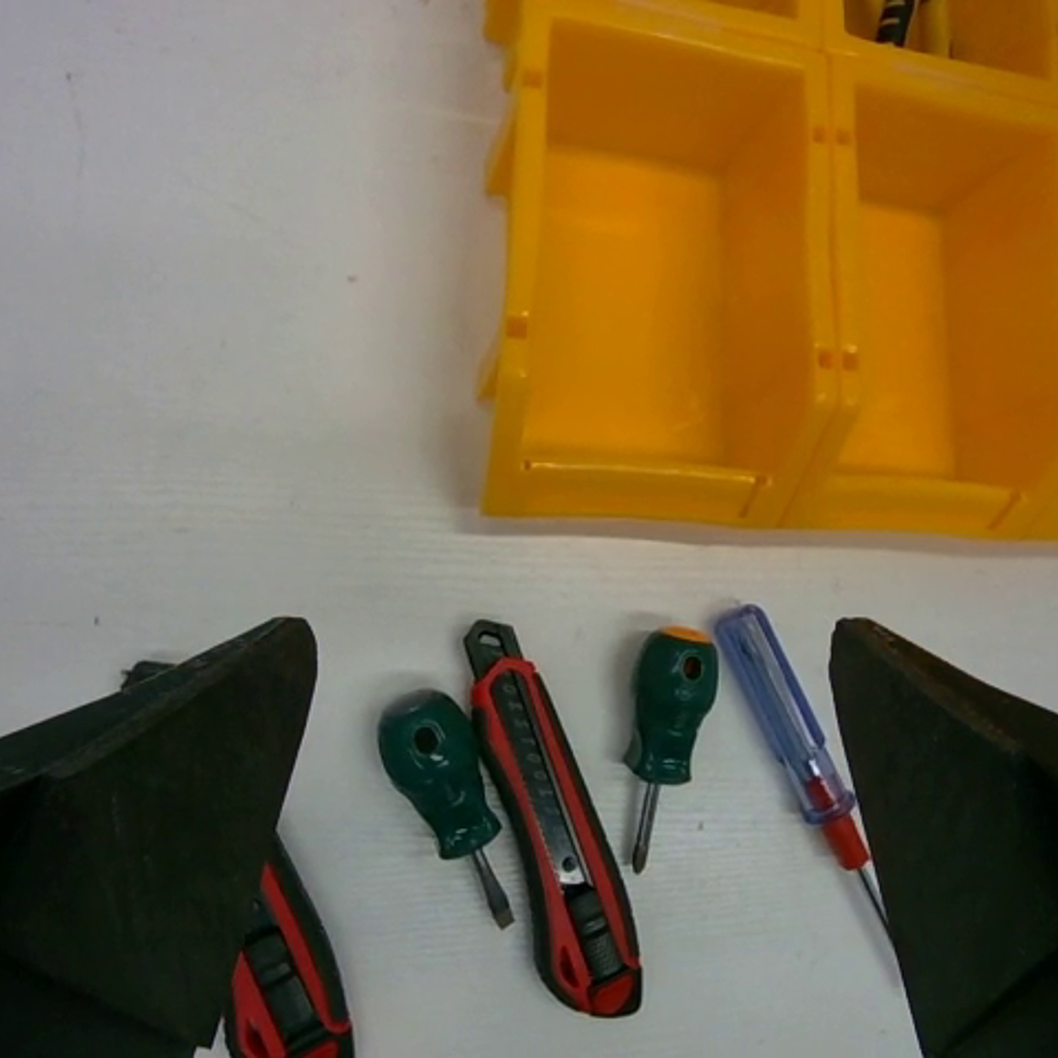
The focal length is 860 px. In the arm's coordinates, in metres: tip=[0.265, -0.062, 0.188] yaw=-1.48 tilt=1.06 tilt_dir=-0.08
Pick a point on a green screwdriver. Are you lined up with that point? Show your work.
Green screwdriver: pixel (677, 666)
Going straight down, the gripper lands at: (444, 656)
Gap right in the picture ~ 0.084 m
Gap up in the picture ~ -0.005 m
Picture right, in the arm's axes = (cos(yaw), sin(yaw)) = (cos(-1.48), sin(-1.48)) = (0.091, -0.996)
Picture up, in the arm's axes = (-sin(yaw), cos(yaw)) = (0.996, 0.091)
Move = gap right * picture right + gap up * picture up = 0.084 * (0.091, -0.996) + (-0.005) * (0.996, 0.091) = (0.003, -0.084) m
Goal = tip + move = (0.265, -0.062) + (0.003, -0.084) = (0.268, -0.146) m
Distance to move = sqrt(0.003**2 + (-0.084)**2) = 0.084 m
Lined up (within 0.02 m)? 0.084 >= 0.02, so no
